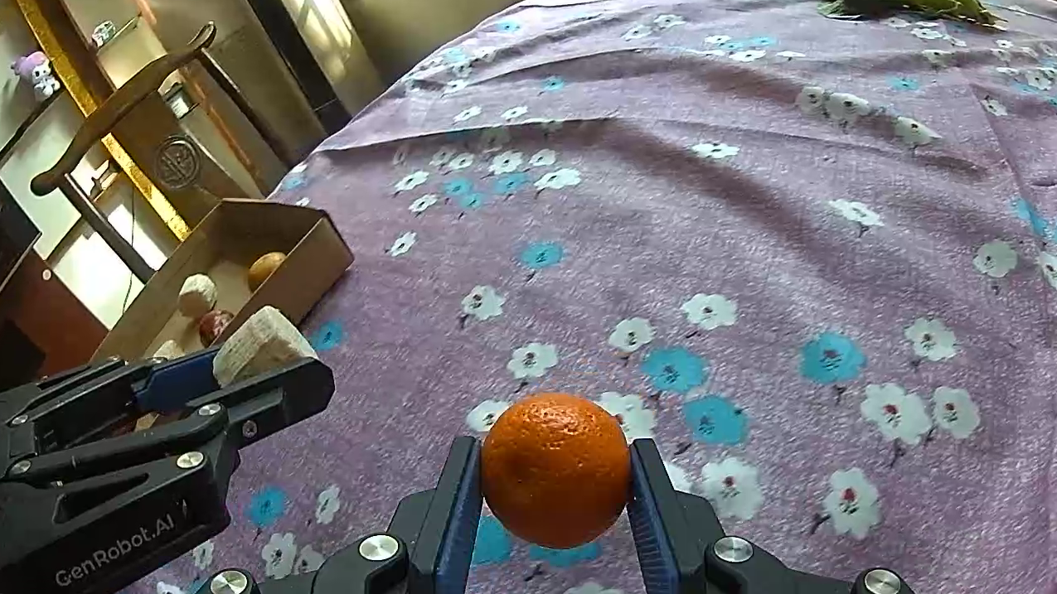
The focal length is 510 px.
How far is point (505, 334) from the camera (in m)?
0.221
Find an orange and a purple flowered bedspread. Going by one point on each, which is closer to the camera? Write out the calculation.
Orange: at (554, 456), depth ≈ 10.4 cm
Purple flowered bedspread: at (894, 280), depth ≈ 16.5 cm
Comparison: 10.4 < 16.5
Closer: orange
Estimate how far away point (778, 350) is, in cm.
16.8
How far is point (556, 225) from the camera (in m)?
0.258
